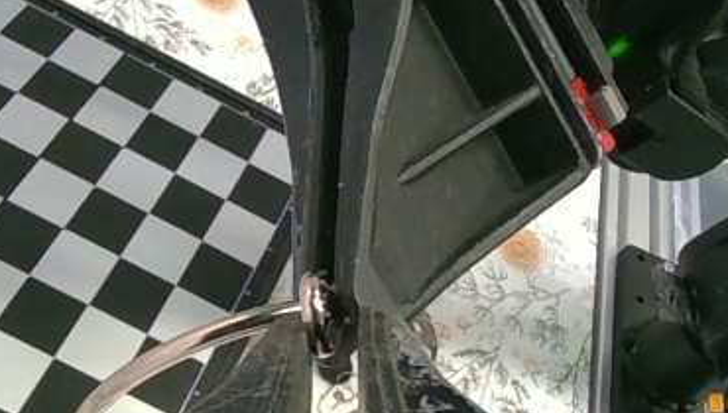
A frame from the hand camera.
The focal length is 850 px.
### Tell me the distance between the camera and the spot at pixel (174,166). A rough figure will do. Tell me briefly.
53 centimetres.

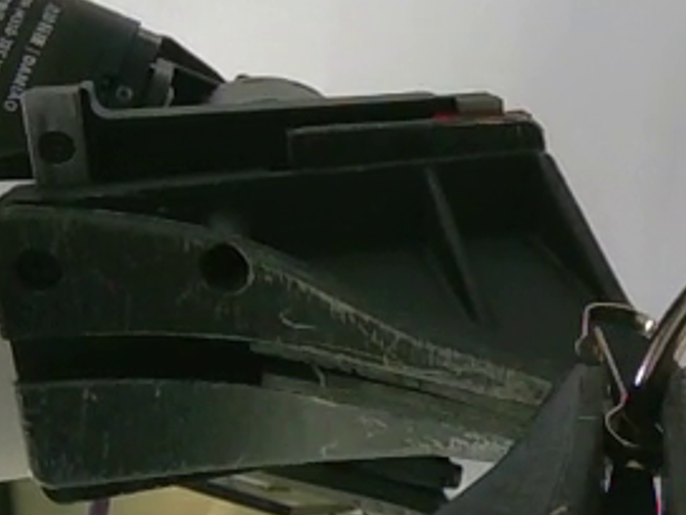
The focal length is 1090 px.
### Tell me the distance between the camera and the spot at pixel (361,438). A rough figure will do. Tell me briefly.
19 centimetres.

